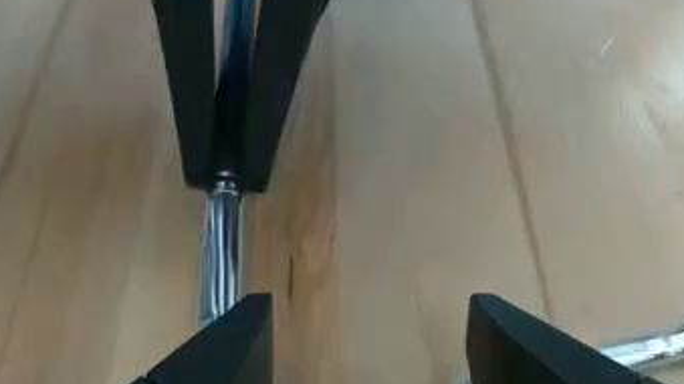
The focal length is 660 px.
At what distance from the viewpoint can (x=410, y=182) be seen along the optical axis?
15.6 cm

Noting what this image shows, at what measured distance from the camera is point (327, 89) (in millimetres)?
174

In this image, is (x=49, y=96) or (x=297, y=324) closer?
(x=297, y=324)

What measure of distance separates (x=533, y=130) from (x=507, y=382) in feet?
0.321

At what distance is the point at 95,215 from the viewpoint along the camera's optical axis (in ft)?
0.459

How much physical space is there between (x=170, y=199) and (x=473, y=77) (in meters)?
0.090

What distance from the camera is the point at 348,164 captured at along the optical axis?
0.158 metres

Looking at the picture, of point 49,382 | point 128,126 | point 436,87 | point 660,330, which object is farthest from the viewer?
point 436,87

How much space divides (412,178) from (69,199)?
0.079 meters

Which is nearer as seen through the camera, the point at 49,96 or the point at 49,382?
the point at 49,382

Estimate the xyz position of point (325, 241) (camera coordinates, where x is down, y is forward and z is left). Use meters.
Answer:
(0.011, 0.143, 0.004)

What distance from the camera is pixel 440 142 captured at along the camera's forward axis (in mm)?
166

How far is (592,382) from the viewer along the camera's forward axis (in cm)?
7.4

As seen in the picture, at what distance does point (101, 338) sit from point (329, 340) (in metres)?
0.044

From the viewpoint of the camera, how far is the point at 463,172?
0.160 m

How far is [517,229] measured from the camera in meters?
0.151

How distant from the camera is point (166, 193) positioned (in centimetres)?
14.6

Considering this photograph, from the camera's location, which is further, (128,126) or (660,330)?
(128,126)

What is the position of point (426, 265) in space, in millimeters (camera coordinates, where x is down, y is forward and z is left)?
(16, 142, -18)

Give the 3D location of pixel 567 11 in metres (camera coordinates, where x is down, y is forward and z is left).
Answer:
(-0.057, 0.211, -0.071)

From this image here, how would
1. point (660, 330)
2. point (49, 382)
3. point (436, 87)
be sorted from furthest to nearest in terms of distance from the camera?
point (436, 87) → point (660, 330) → point (49, 382)

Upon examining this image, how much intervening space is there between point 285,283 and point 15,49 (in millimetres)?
102

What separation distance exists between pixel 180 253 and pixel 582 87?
121 mm
